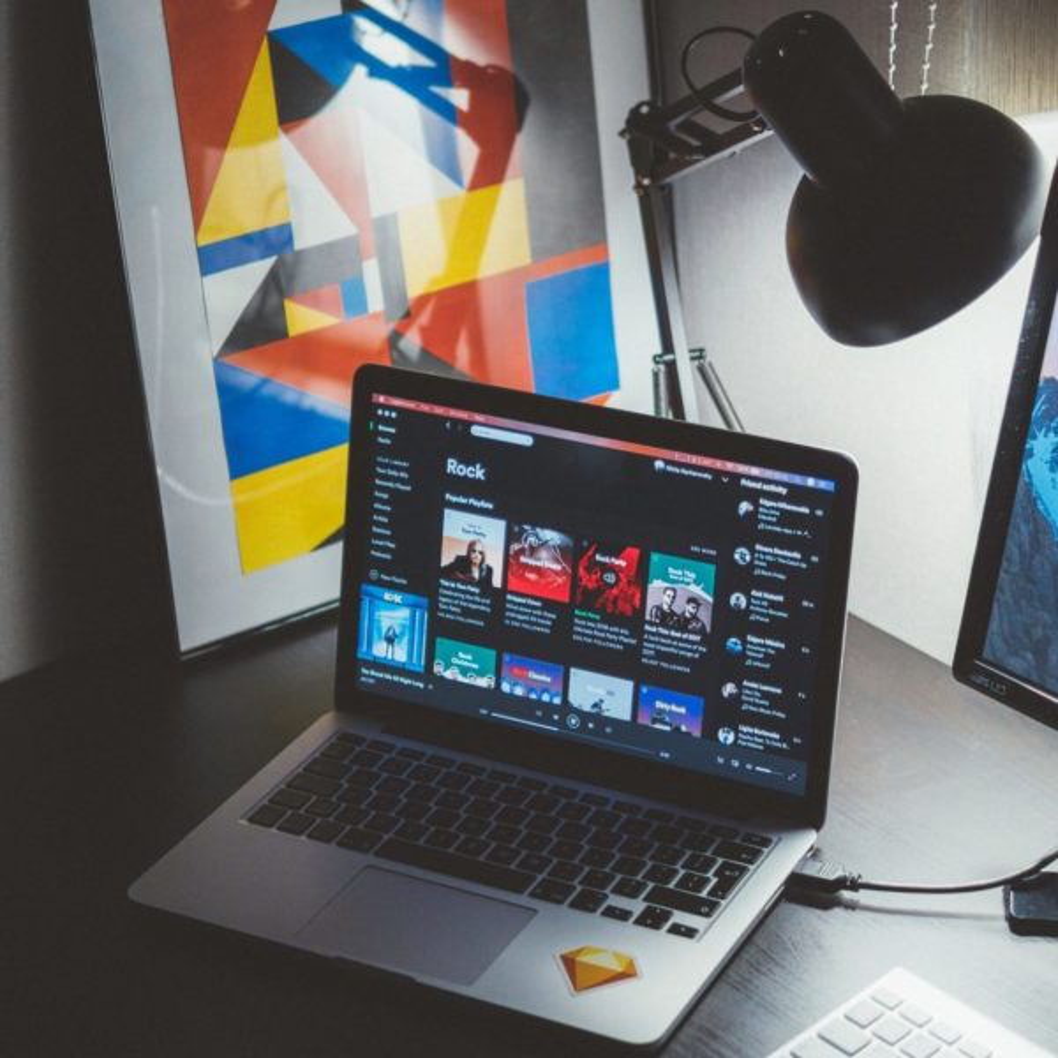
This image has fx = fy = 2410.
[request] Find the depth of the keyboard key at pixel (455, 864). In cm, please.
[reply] approx. 128.4 cm
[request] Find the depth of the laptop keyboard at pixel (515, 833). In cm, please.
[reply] approx. 130.6 cm
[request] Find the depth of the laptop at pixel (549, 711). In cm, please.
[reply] approx. 136.5 cm
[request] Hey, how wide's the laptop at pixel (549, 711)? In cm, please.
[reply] approx. 29.6 cm
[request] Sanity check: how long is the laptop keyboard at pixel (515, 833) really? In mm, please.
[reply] approx. 255 mm
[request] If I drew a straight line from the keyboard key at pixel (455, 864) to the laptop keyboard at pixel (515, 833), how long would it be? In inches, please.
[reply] approx. 1.6 in
